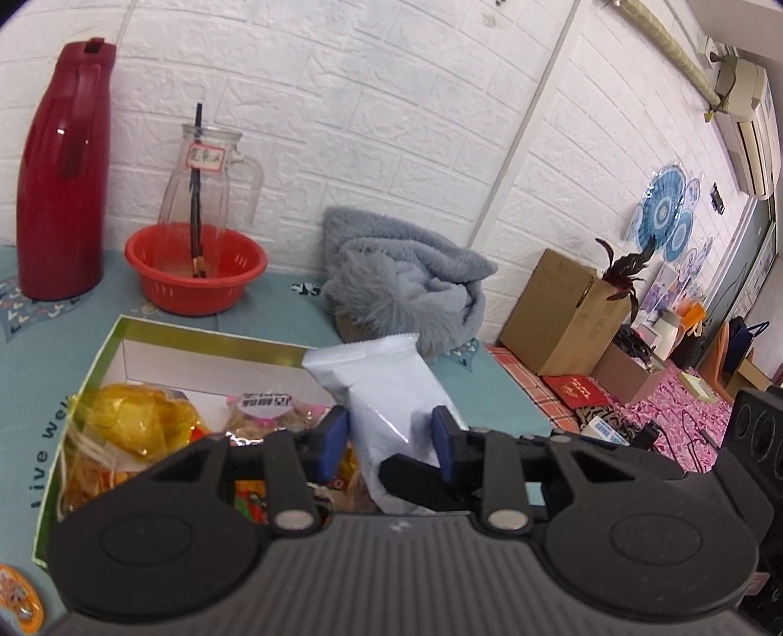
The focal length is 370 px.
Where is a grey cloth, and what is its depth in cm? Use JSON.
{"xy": [401, 261], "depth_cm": 51.5}
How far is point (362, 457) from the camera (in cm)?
14.0
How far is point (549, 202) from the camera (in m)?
0.705
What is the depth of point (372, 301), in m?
0.420
